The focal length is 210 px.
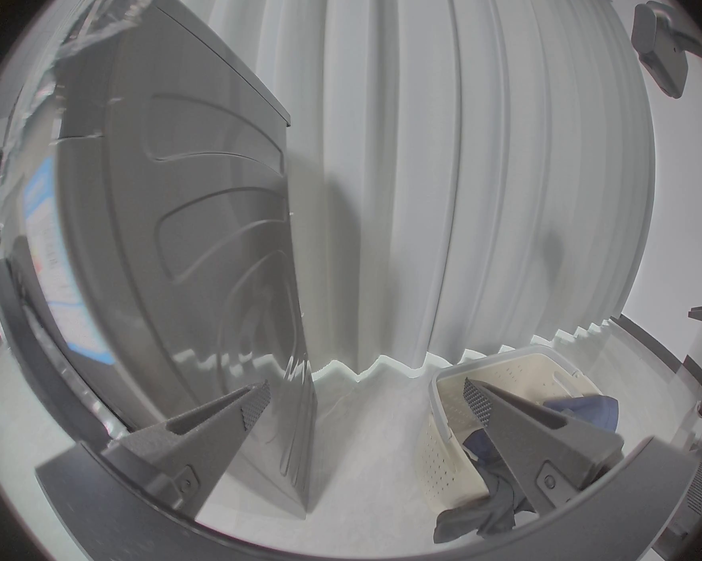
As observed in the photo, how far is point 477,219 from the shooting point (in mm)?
578

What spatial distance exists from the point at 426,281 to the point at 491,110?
582mm

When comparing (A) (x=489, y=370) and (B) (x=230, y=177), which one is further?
(A) (x=489, y=370)

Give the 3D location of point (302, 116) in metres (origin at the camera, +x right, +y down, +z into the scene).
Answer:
(-0.131, -0.428, 0.450)

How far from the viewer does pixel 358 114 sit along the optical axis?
0.44 m

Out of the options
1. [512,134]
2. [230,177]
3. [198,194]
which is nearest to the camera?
[198,194]

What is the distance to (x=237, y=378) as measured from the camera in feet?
0.64

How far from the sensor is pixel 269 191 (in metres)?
0.30

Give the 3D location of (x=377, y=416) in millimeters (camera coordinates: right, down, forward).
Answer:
(87, 464, 629)

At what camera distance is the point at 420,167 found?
0.53 metres

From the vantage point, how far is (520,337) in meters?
0.79

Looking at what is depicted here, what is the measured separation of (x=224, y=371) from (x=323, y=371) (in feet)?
2.25

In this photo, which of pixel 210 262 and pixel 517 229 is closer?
pixel 210 262

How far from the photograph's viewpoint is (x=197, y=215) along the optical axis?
0.467ft

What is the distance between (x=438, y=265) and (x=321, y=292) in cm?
38.4

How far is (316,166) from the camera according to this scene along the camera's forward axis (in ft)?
1.75

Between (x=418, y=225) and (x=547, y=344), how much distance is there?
1.03 m

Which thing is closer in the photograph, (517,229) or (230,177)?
(230,177)

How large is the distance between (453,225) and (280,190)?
21.70 inches

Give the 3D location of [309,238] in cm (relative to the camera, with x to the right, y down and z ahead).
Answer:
(-12.2, -12.2, 59.1)

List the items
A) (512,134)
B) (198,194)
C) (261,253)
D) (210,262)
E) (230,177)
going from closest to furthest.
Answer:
(198,194) → (210,262) → (230,177) → (261,253) → (512,134)

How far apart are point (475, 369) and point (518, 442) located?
1.413ft

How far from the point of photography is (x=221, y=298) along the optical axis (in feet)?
0.59
